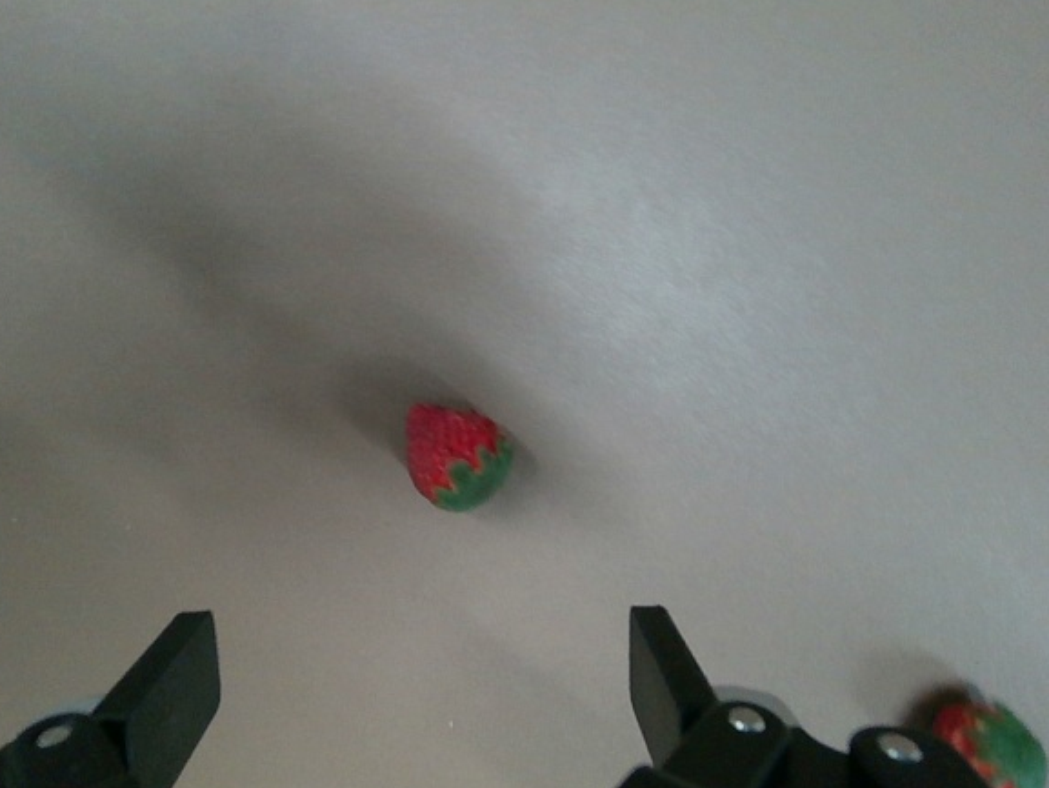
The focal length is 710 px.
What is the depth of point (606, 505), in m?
0.23
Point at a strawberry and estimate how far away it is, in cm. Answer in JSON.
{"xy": [457, 459], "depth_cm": 21.1}
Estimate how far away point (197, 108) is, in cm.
21.0
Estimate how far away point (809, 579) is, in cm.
23.8
